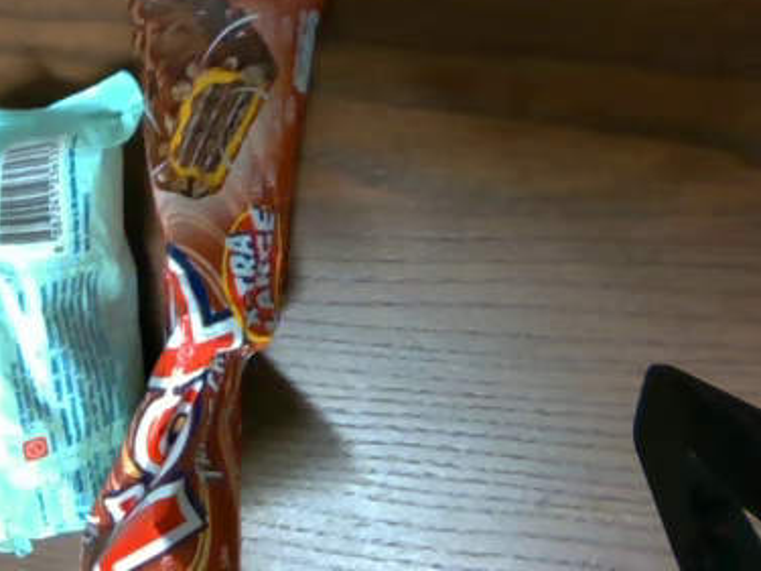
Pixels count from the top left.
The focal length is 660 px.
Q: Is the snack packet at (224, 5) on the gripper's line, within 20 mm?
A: no
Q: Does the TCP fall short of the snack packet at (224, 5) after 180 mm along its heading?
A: no
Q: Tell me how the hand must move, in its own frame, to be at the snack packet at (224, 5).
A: 14 mm to the left, then 50 mm up, then 82 mm forward
